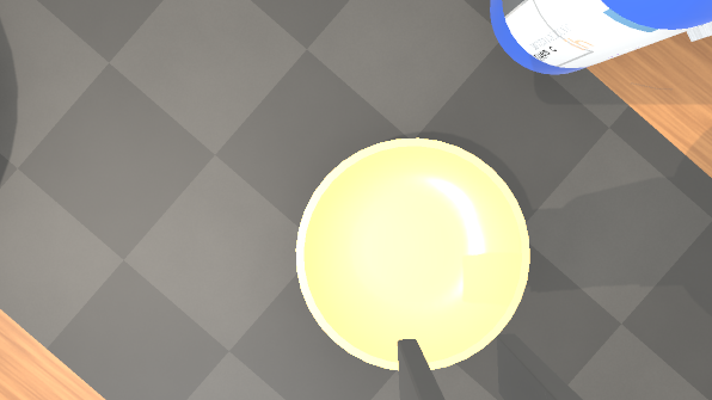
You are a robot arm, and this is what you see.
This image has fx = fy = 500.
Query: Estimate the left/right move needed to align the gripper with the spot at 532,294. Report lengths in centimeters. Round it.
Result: Something like 5 cm right.
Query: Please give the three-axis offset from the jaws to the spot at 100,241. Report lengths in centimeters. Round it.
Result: 13 cm left, 2 cm up and 8 cm forward, gripper frame.
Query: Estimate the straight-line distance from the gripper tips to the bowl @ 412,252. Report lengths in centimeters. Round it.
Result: About 7 cm from the bowl @ 412,252.
